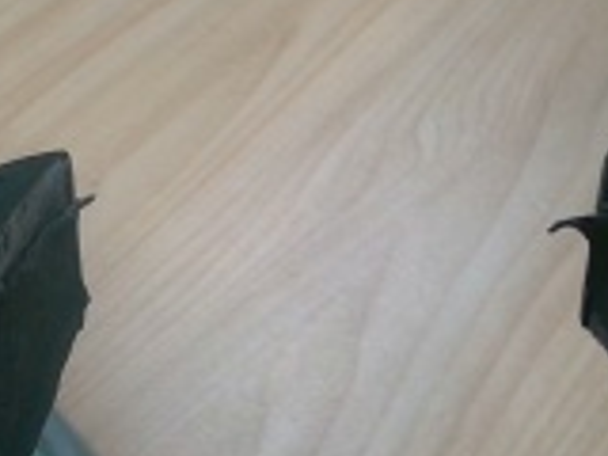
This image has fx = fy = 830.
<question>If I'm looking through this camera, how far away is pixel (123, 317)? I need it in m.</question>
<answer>0.259 m</answer>
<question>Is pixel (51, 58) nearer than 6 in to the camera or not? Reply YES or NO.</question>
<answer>NO</answer>
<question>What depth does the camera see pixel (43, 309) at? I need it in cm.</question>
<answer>9.4 cm</answer>
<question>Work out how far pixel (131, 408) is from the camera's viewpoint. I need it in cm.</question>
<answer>24.2 cm</answer>
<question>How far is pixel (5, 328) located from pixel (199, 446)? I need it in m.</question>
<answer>0.158 m</answer>
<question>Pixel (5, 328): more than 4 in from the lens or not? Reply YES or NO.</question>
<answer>NO</answer>
